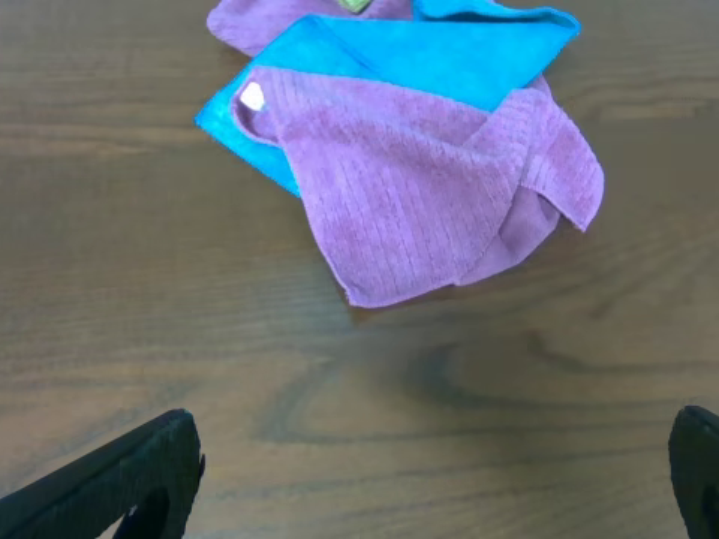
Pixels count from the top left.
Tell me how far the end effector's fingertips are from the blue cloth at pixel (x=477, y=47). Use a full sentence. The blue cloth at pixel (x=477, y=47) is located 363 mm from the end effector's fingertips.
In image terms, is the small white tag at pixel (x=253, y=98) left of the end effector? Yes.
Project the fingertip-to-small white tag at pixel (x=253, y=98) vector onto the approach axis: how long is it? Use a full sentence. Ignoring sideways offset, the small white tag at pixel (x=253, y=98) is ahead of the fingertips along the gripper's pointing direction by 312 mm.
